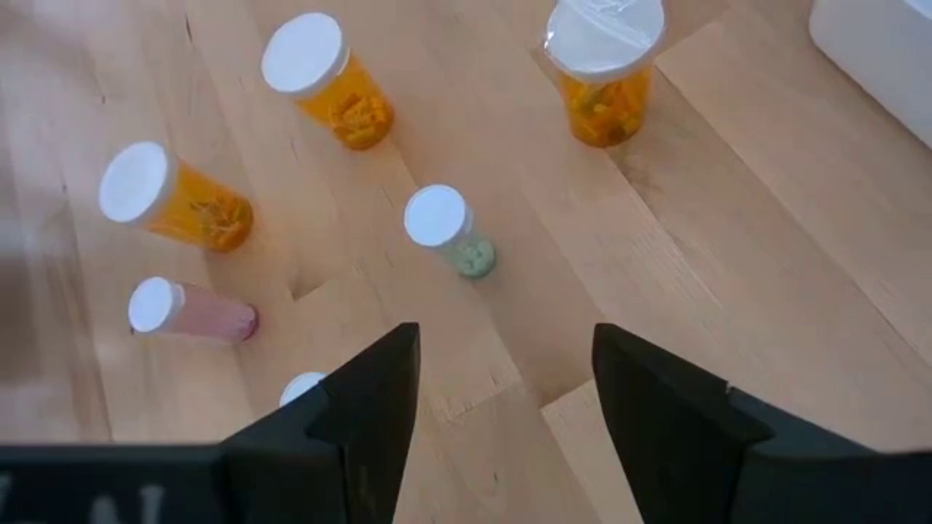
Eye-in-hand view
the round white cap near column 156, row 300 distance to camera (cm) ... 22
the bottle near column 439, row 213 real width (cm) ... 2
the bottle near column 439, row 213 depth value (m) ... 0.19
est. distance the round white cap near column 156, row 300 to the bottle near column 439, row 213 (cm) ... 14
